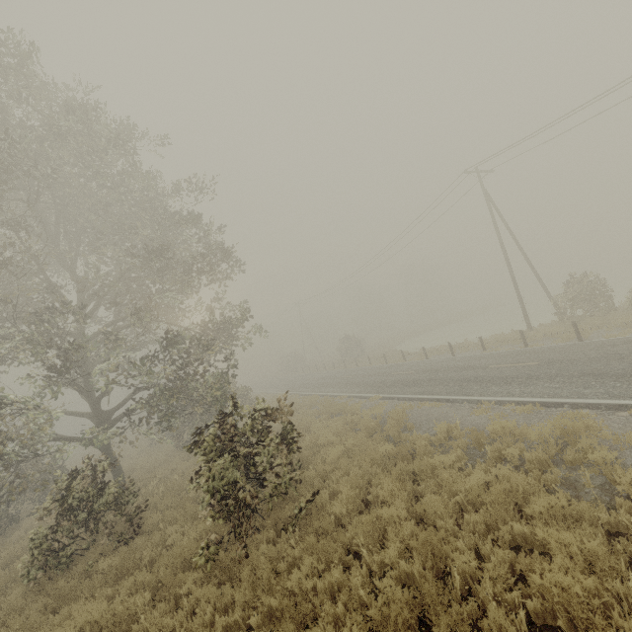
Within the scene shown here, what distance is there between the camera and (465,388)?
505 inches

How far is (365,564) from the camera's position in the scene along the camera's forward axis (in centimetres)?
558

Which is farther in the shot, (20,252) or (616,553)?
(20,252)

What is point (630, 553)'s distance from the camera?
4191 mm

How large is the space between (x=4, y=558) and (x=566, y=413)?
1737 centimetres

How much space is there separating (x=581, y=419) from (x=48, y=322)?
16501 mm

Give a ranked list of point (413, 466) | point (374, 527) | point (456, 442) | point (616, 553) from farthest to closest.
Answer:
point (456, 442) → point (413, 466) → point (374, 527) → point (616, 553)

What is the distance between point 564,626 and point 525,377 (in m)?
9.56

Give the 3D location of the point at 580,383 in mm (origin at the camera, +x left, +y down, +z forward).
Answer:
(-7974, 2042, 9539)

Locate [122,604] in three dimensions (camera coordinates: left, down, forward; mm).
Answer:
(3534, 5288, 5785)

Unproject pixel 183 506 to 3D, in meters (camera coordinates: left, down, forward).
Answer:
(4.18, 5.98, 9.94)

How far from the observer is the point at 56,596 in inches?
273

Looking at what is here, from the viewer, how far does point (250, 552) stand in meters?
6.24

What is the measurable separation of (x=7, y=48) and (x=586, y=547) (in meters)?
19.9

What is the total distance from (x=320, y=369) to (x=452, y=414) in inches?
1307

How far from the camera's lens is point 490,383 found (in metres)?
12.4

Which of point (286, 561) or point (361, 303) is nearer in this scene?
point (286, 561)

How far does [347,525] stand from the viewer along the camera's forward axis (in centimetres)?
682

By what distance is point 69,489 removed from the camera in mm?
8867

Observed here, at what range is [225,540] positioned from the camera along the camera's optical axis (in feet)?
22.7

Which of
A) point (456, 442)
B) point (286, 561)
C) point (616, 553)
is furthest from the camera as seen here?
point (456, 442)

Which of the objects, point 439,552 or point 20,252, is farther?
point 20,252
